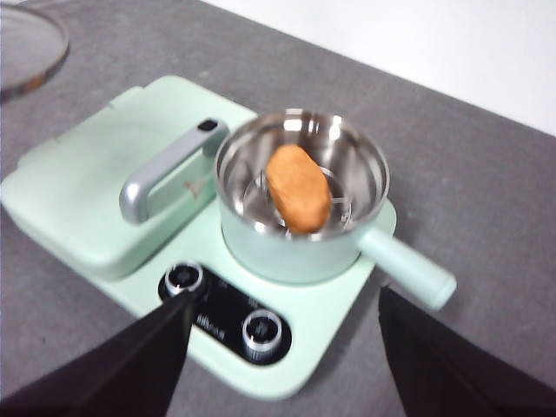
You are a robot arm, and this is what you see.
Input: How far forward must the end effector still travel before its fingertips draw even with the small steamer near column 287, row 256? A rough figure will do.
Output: About 18 centimeters along the axis.
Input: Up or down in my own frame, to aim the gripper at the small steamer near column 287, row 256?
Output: The gripper should go down.
